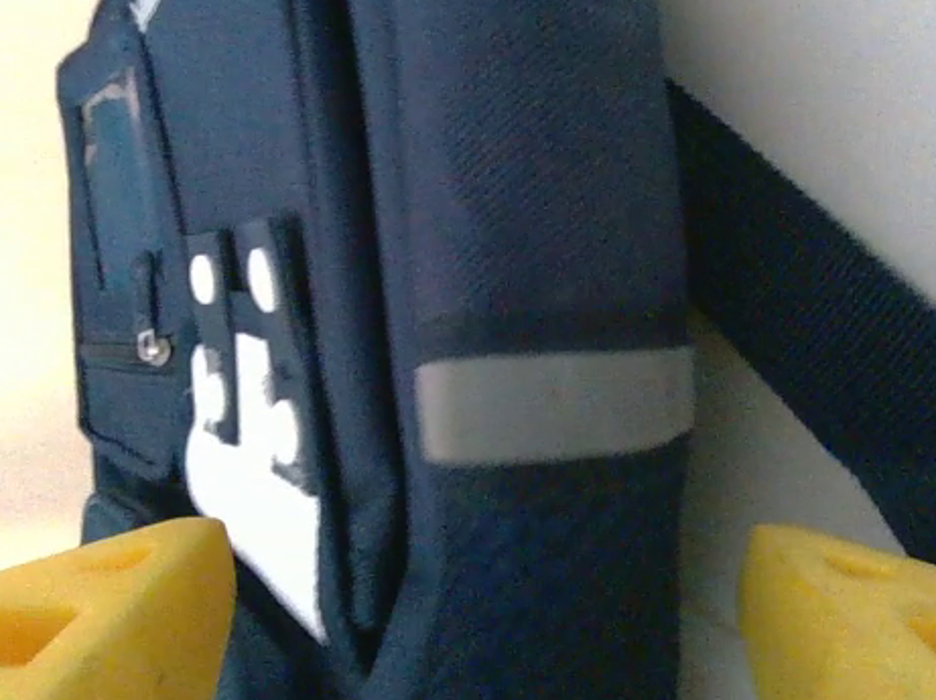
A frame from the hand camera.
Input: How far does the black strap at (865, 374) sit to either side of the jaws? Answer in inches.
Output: Right by 1.9 inches.
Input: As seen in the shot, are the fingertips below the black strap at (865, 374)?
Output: Yes.
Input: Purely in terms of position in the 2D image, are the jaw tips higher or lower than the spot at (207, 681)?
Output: Higher.
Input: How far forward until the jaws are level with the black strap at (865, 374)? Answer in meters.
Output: 0.018 meters.
